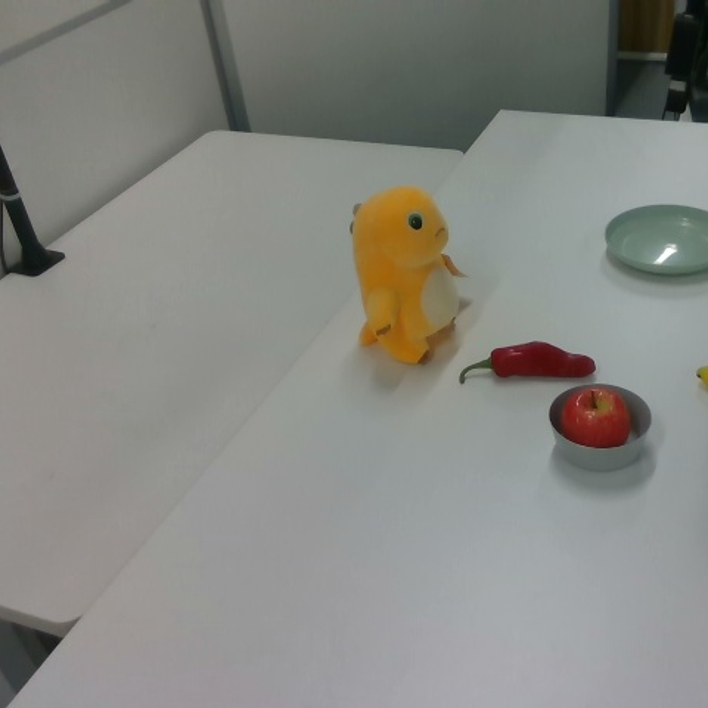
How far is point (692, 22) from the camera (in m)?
0.90
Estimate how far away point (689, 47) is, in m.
0.91
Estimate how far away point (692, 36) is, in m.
0.90
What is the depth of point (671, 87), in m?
0.95
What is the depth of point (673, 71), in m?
0.93
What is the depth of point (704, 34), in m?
0.94
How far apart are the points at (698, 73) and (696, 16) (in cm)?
11.9
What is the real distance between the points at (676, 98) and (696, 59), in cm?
4.3
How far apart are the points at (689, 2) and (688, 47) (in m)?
0.05
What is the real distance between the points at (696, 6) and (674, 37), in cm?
4.2
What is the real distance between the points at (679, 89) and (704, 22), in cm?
6.9
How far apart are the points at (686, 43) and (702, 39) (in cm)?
4.0
